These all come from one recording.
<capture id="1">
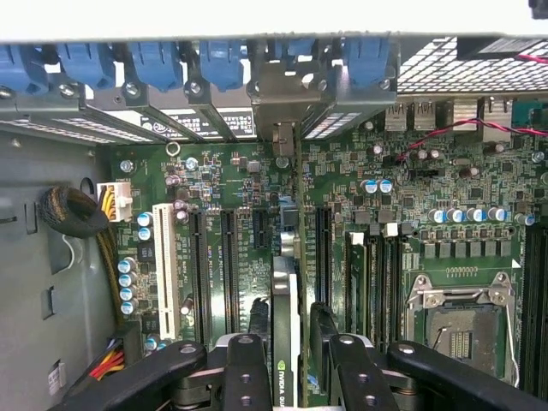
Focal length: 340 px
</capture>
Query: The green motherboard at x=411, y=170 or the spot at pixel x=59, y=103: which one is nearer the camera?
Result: The spot at pixel x=59, y=103.
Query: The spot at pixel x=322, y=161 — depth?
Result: 8.6in.
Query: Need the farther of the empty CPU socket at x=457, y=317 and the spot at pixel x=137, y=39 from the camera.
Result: The empty CPU socket at x=457, y=317.
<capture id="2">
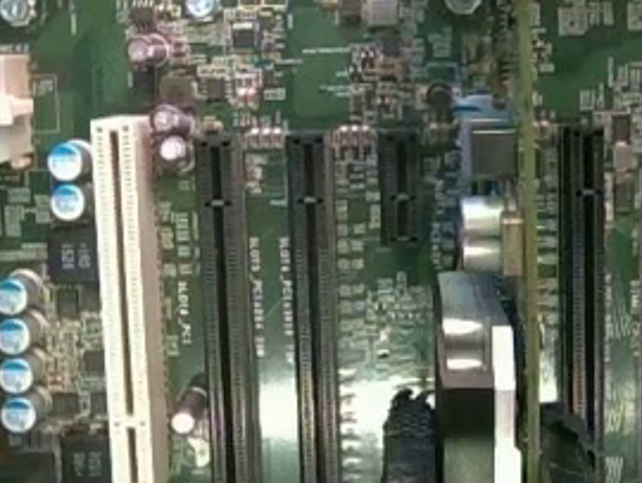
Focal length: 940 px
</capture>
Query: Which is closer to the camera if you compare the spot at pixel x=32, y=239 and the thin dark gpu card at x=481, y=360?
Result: The thin dark gpu card at x=481, y=360.
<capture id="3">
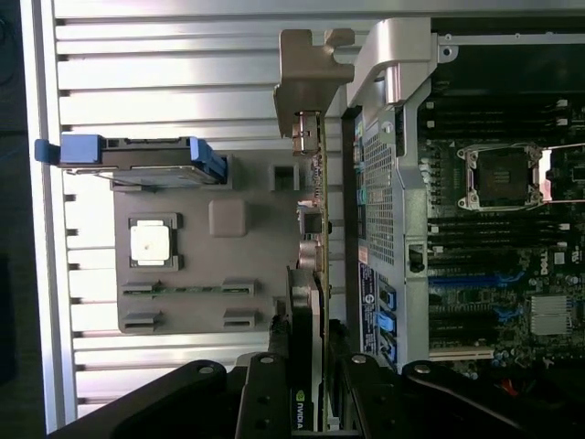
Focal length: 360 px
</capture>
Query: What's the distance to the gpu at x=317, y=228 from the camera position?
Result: 5.9in.
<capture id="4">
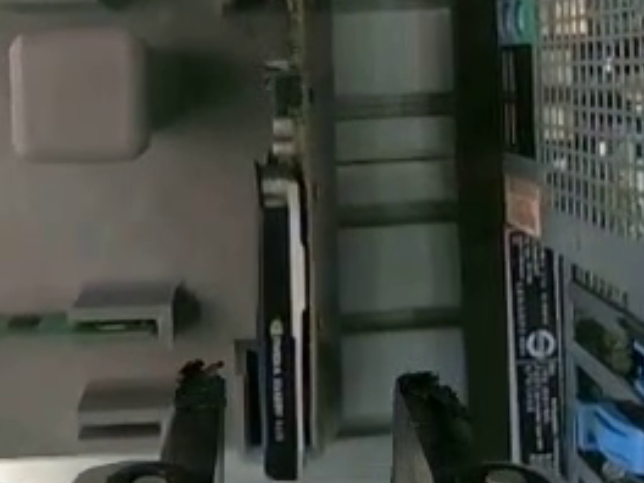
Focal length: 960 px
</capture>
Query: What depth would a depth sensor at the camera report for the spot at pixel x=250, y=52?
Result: 13.5in.
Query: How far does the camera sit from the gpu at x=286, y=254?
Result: 10.9in.
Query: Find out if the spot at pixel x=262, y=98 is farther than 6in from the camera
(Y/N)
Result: Y.
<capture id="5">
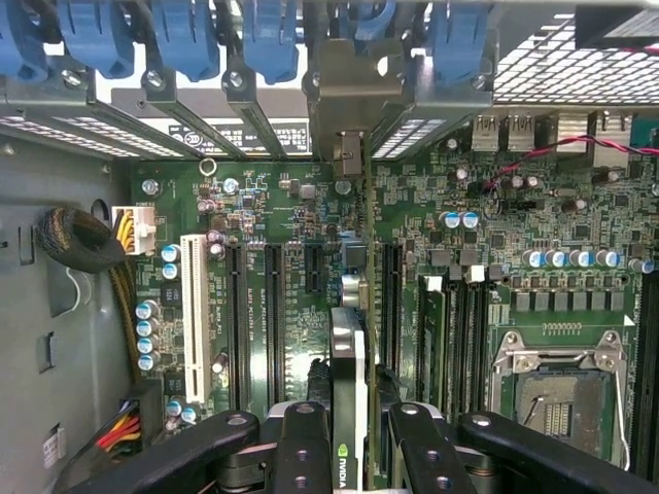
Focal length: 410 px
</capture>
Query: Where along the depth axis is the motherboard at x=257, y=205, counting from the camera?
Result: 8.3in.
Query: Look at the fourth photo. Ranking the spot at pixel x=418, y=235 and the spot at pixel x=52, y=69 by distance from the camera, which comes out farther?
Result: The spot at pixel x=418, y=235.
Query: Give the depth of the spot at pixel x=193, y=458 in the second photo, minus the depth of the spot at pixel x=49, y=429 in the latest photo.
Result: 2.8in.
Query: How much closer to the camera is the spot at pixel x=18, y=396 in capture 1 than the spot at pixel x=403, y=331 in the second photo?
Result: 3.1in.
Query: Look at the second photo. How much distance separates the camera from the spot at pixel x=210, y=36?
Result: 8.3in.
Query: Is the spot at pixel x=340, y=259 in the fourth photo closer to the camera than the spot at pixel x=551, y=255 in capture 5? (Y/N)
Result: N.
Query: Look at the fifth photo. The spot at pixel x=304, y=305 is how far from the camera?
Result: 8.5in.
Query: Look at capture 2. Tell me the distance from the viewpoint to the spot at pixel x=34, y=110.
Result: 8.6in.
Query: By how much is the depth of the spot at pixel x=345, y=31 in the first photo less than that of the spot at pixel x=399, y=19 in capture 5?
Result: 1.0in.
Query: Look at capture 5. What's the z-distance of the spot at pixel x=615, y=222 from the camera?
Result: 8.5in.
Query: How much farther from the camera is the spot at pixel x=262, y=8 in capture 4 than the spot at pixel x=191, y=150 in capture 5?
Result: 6.0in.
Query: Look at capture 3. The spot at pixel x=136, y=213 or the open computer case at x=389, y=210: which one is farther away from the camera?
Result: The spot at pixel x=136, y=213.
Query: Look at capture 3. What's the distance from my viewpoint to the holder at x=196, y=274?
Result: 16.3in.
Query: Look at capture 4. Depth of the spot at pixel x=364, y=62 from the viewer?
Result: 13.8in.
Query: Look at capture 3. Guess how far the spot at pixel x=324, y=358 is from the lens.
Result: 5.3in.
